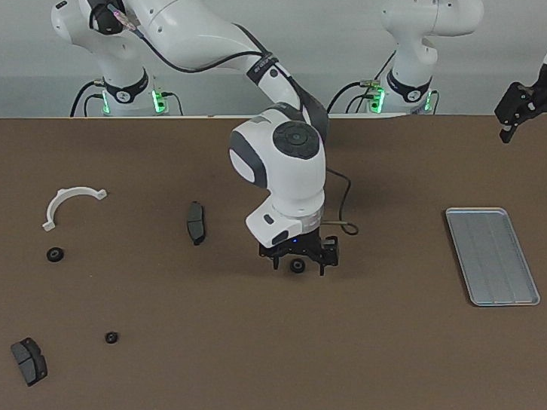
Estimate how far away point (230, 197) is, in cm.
108.3
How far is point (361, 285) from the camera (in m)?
0.962
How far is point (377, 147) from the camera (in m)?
1.196
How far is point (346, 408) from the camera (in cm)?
82.0
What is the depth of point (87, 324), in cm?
90.1
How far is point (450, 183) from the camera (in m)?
1.117
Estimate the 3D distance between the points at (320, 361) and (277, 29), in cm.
130.1
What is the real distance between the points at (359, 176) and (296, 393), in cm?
53.5
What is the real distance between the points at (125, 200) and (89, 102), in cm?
50.2
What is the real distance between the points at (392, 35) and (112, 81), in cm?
74.8
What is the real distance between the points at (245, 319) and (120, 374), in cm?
24.8
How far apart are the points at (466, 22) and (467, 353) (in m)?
0.776
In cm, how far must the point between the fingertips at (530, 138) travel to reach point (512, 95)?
11.3
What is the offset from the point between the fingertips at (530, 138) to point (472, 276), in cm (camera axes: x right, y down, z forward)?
0.5, 25.5, 22.6
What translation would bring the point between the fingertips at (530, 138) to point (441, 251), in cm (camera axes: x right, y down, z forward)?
-4.3, 20.7, 27.2
